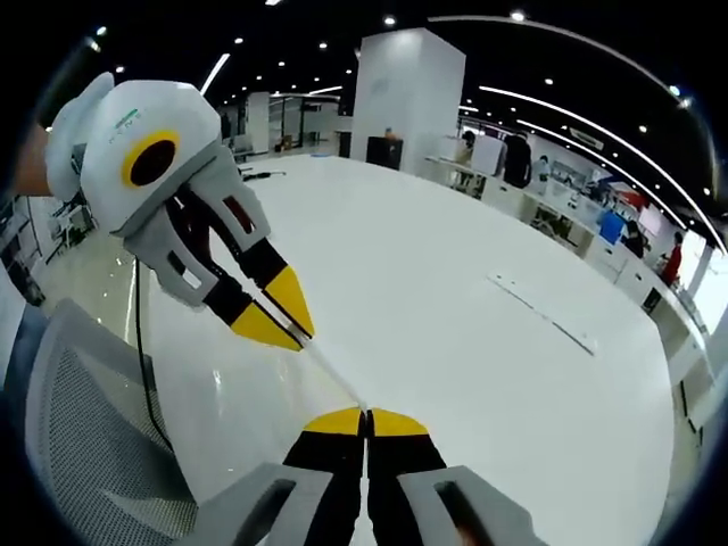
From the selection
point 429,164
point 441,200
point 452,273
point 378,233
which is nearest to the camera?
point 452,273

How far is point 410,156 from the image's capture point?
230.2 centimetres

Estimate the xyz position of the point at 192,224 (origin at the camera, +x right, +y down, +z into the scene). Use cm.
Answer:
(-11.3, -4.4, 12.3)

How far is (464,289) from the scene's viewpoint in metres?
0.405

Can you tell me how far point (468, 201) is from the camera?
35.71 inches

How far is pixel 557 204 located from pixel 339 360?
7.456ft

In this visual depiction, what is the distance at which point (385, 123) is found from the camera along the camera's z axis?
225.6 centimetres

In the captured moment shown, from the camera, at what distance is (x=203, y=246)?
0.417 ft

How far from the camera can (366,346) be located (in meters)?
0.292

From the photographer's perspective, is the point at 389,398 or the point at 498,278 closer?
the point at 389,398

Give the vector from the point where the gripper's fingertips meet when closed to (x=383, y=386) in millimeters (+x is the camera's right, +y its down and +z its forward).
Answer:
(10, 50, 123)

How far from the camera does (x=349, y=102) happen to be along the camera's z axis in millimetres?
2631

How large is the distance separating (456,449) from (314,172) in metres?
1.207

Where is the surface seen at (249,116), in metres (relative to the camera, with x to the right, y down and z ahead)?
(-2.791, -4.231, 4.143)

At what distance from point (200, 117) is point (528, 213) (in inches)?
124.23

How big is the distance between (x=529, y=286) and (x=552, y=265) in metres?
0.225

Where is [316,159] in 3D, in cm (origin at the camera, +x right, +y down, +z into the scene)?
(-32.3, -88.1, 141.0)

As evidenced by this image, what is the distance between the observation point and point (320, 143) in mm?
5123

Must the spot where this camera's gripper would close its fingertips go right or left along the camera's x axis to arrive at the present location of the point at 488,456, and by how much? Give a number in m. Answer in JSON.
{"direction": "right", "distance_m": 0.118}

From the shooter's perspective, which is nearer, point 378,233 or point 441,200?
point 378,233

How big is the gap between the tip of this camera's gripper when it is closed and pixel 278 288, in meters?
0.086

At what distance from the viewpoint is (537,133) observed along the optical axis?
3606 millimetres

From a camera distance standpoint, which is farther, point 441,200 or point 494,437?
point 441,200

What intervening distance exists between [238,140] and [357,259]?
19.322 feet

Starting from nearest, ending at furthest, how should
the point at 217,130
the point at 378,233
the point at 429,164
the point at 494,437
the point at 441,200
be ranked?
the point at 217,130
the point at 494,437
the point at 378,233
the point at 441,200
the point at 429,164

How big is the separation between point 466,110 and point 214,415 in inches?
264.81

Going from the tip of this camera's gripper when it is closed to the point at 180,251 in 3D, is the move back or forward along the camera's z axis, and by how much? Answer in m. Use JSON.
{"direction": "back", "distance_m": 0.021}
